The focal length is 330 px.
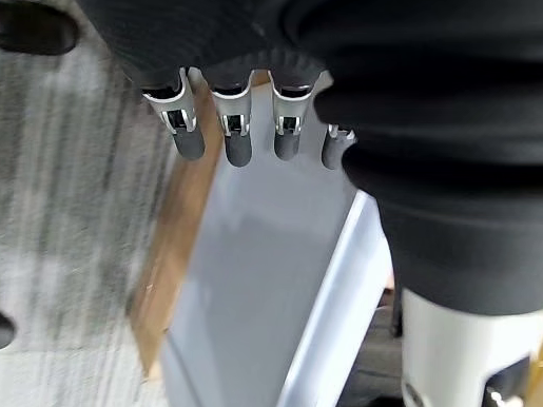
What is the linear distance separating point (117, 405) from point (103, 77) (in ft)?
1.85

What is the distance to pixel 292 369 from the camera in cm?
19.8

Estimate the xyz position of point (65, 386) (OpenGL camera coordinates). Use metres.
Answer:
(-0.348, -0.310, -0.523)

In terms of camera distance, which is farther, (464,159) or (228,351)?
(228,351)

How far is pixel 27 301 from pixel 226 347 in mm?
371

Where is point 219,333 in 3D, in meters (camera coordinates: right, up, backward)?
(-0.048, -0.120, -0.294)

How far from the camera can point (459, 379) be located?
66 mm

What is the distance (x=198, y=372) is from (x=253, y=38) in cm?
31.7

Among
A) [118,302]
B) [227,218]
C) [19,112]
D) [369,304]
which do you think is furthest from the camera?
[118,302]

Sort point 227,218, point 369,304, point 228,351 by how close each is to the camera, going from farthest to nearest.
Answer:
point 227,218 → point 228,351 → point 369,304

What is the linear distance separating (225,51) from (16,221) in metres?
0.49

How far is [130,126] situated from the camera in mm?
462

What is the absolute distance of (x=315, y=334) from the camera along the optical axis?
18.9 cm

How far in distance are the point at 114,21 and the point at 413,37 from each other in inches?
2.33

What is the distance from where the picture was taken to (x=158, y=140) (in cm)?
48.5

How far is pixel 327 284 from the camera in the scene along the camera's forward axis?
19.1cm

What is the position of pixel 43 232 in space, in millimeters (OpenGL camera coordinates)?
(-322, -41, -451)

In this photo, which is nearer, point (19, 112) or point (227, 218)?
point (227, 218)

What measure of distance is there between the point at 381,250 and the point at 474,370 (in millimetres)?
106

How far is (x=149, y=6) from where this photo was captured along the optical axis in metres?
0.07

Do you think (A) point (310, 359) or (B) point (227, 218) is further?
(B) point (227, 218)

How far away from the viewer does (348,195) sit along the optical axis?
7.64 inches

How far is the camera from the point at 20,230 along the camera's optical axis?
17.22 inches
